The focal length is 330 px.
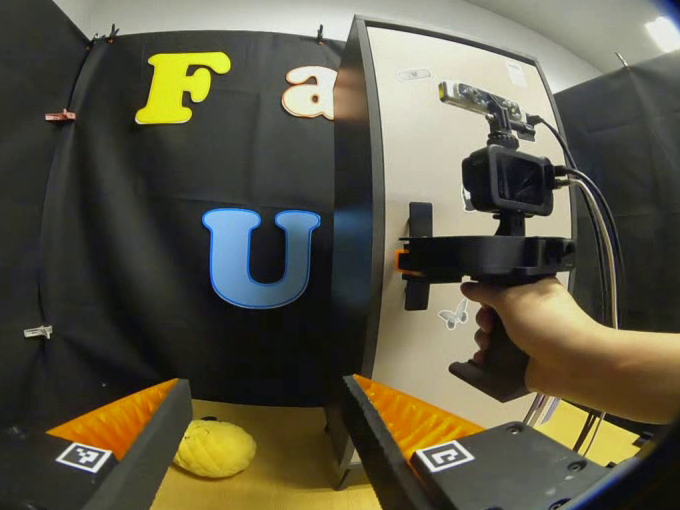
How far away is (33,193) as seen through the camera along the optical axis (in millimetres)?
520

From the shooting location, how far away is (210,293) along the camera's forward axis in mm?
779

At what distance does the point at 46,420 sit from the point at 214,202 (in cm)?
89.4

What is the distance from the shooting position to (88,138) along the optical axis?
631mm

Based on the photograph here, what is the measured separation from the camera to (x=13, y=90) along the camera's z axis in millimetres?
350

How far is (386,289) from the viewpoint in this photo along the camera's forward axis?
1.373 feet

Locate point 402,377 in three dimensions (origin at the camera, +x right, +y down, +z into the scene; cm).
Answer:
(9.9, 20.0, 43.1)

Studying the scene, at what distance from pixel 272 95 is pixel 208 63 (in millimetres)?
249

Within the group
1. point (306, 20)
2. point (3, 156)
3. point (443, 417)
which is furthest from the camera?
point (306, 20)

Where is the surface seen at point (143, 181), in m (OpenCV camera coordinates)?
(-0.524, -0.225, 0.723)

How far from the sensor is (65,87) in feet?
1.821

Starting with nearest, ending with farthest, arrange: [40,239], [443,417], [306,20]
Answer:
[443,417] → [40,239] → [306,20]

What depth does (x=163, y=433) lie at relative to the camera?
3.73 inches

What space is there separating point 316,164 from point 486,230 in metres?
0.560

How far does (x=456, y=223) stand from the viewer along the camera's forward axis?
0.434 meters

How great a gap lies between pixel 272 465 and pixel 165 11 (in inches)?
64.65

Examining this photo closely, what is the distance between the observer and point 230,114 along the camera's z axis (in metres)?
0.792

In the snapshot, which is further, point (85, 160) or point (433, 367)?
point (85, 160)

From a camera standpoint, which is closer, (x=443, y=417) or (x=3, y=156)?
(x=443, y=417)

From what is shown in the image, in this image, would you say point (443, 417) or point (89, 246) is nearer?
point (443, 417)

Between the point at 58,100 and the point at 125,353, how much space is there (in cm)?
88.6

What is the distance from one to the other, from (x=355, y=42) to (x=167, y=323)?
0.859 meters

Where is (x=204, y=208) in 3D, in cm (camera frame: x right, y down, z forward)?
(-35.1, -13.7, 77.1)
